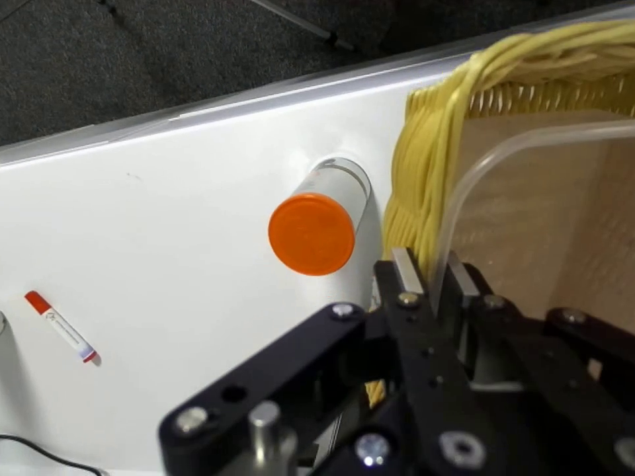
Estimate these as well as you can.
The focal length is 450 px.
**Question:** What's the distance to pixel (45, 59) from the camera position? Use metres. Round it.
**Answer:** 1.53m.

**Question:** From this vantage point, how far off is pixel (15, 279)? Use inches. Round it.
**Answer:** 27in.

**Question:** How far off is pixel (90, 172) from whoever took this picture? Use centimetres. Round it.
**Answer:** 57cm.

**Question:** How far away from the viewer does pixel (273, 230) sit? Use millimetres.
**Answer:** 393mm.

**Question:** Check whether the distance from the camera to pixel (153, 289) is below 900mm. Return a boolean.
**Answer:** True

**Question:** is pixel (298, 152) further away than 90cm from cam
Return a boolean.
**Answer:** False

